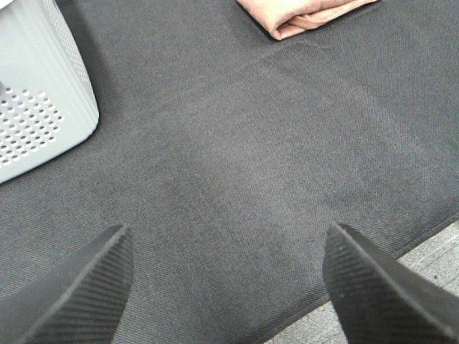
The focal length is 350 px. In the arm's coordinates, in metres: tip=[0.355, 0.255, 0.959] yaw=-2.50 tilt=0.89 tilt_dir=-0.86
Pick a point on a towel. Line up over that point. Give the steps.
Towel: pixel (285, 18)
Where the gripper would land: (242, 319)
Error right in the image ~ 0.062 m
Error up in the image ~ 0.366 m
Image right, in the arm's axes = (cos(yaw), sin(yaw)) = (cos(-2.50), sin(-2.50)) = (-0.801, -0.598)
Image up, in the arm's axes = (-sin(yaw), cos(yaw)) = (0.598, -0.801)
Move = error right * image right + error up * image up = 0.062 * (-0.801, -0.598) + 0.366 * (0.598, -0.801) = (0.169, -0.330) m
Goal = tip + move = (0.355, 0.255) + (0.169, -0.330) = (0.524, -0.075) m
Distance to move = sqrt(0.169**2 + (-0.330)**2) = 0.371 m
Already lined up (within 0.02 m)? 0.371 >= 0.02, so no
